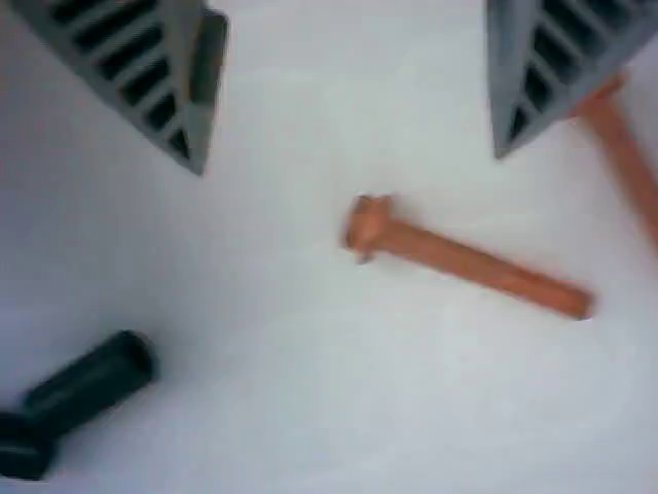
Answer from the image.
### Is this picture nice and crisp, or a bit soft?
It's rather soft and blurry, with little fine detail.

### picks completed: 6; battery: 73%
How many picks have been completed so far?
6 picks have been completed.

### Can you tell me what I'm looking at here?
Two open grey gripper fingers are above a pale surface with two orange-brown bolt-shaped pieces and a dark one at the lower left.

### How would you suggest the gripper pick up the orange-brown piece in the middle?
Grip across the middle of its shaft.

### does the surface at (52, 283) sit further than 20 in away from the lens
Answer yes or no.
No

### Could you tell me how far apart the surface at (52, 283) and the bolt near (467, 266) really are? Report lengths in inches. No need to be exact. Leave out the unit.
9

